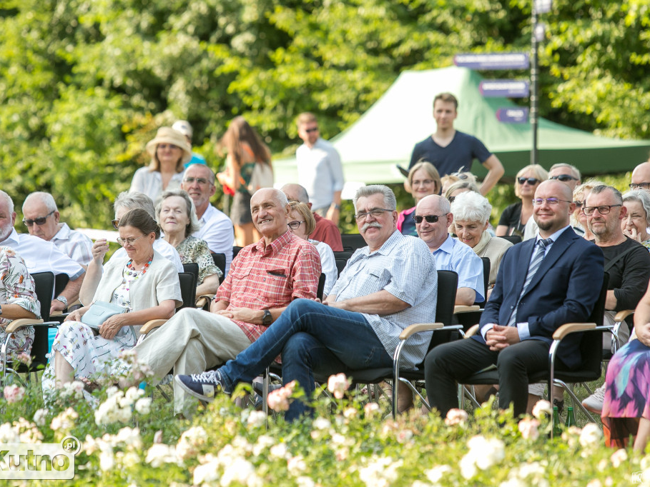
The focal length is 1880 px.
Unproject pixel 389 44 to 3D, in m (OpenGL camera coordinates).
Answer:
(1.45, 4.48, -42.22)

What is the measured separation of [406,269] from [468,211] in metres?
1.95

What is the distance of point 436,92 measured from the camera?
2802 cm

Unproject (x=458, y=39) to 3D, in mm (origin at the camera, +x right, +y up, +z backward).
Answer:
(2839, 4335, -39876)

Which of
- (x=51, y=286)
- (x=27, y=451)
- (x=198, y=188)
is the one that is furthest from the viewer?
(x=198, y=188)

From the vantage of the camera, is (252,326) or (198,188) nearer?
(252,326)

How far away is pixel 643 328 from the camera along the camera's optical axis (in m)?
8.62

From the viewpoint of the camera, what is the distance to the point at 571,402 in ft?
40.0

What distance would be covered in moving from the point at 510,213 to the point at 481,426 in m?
8.94

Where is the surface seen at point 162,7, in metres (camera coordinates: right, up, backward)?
(-4.06, 5.91, -46.94)

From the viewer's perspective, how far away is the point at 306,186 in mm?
19359

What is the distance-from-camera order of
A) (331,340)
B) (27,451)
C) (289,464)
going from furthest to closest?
1. (331,340)
2. (27,451)
3. (289,464)

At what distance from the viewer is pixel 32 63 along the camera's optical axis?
50.3 metres

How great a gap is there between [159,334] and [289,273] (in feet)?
3.05

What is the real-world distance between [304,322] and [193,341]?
2.30ft

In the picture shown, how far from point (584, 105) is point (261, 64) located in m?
13.4

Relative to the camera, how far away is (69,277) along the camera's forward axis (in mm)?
13101

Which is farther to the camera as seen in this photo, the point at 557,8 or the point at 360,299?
the point at 557,8

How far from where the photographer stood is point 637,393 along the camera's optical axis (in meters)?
8.11

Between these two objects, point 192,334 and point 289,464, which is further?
point 192,334

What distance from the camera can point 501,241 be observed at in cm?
1230

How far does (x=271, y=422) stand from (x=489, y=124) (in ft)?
59.4

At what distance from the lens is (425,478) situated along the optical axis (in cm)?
600
